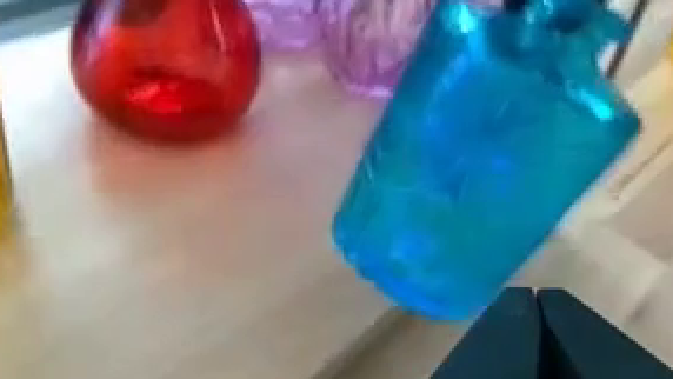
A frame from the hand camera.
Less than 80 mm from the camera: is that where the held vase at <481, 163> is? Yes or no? no
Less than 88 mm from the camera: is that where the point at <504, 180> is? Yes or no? no
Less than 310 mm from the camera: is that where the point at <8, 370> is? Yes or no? yes
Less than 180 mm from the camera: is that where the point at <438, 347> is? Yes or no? no
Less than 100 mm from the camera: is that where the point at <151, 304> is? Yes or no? no
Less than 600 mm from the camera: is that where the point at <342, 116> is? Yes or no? yes
